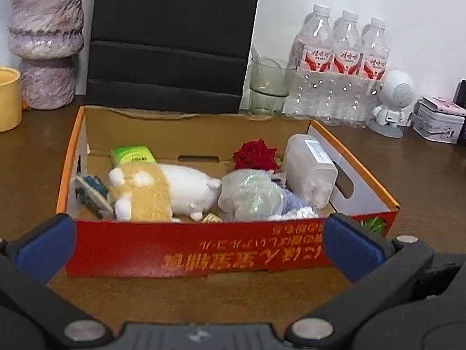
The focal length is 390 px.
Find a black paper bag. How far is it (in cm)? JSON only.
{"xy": [176, 17], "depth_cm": 58.4}
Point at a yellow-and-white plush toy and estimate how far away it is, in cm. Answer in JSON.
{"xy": [161, 192], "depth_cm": 37.3}
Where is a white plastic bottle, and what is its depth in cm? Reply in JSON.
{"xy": [312, 171], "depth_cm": 44.3}
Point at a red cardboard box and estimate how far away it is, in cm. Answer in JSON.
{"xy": [202, 254], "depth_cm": 32.3}
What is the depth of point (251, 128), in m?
0.536
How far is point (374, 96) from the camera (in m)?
0.742
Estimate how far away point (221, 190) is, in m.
0.413
